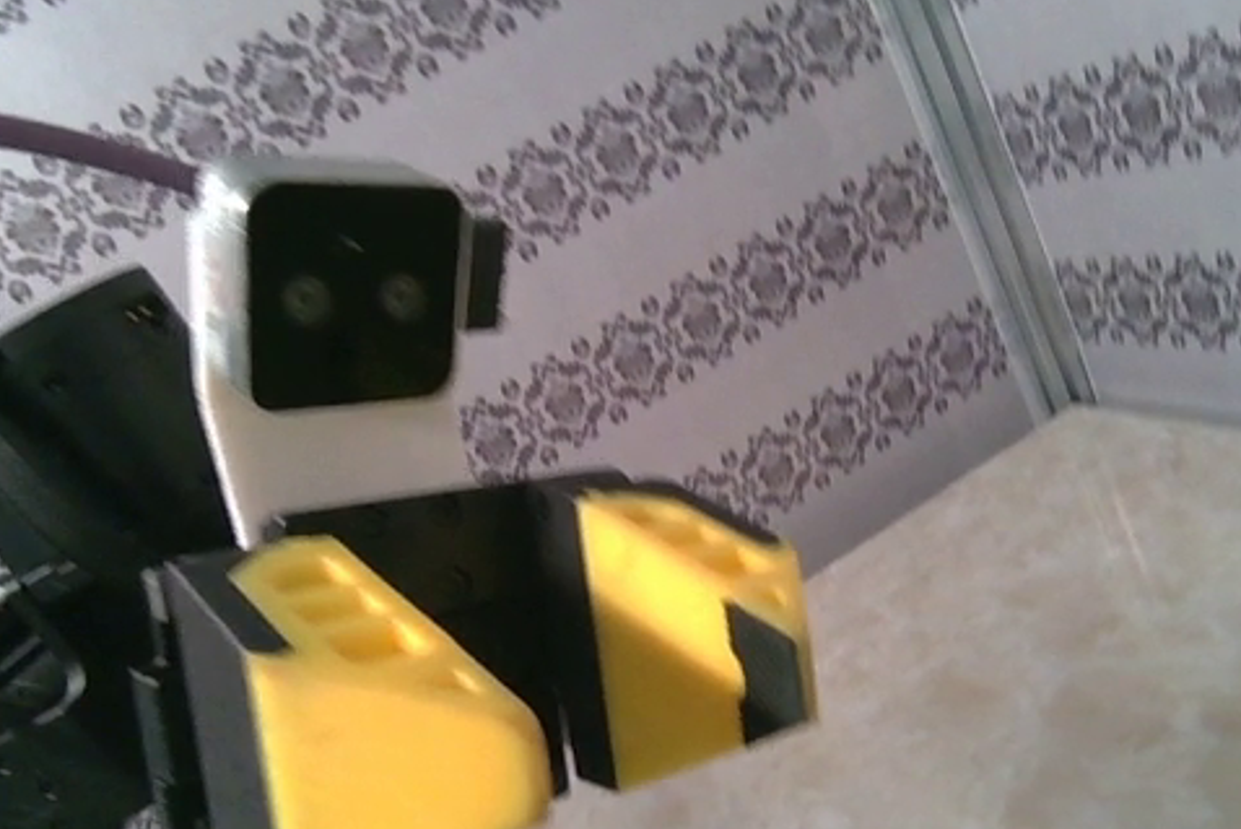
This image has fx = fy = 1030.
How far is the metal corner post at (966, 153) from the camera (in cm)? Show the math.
Real size: about 4.9 cm
Edges: (939, 164), (1004, 139)
Size in pixels = sqrt((1004 - 939)^2 + (164 - 139)^2) = 70 px
Depth = focal length * real size / size in pixels = 1030 * 4.9 / 70 = 72.1 cm
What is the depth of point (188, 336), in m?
0.253
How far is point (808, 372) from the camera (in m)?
0.798
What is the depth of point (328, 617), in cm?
14.7
